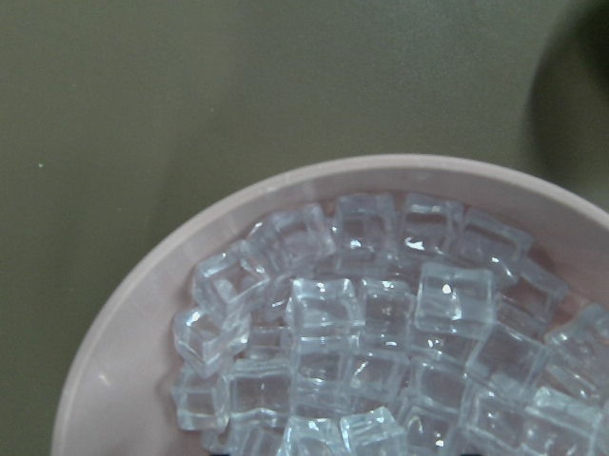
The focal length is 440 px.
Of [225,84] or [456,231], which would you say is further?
[225,84]

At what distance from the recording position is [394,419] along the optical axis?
0.561 feet

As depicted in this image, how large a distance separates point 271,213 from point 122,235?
0.355 feet

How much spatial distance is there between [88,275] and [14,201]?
0.170 ft

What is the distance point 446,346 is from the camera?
0.16 metres

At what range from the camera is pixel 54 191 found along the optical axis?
22.0 cm

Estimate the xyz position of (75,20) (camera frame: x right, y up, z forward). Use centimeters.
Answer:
(-11.1, 10.0, 21.1)

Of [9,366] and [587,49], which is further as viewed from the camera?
[9,366]

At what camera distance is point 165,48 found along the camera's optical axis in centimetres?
21.1

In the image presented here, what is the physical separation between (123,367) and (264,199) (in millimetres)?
77

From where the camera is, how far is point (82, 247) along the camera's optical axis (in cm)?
22.3

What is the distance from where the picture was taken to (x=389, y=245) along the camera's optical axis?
6.22 inches

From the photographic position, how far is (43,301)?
226mm

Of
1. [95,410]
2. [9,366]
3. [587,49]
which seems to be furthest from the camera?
[9,366]

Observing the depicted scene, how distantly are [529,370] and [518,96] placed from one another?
0.413 feet

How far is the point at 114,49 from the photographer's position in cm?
21.2

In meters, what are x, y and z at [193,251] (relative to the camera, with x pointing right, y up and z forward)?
(-0.035, -0.008, 0.137)

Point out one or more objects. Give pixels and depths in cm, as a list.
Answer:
- ice (380, 323): 16.7 cm
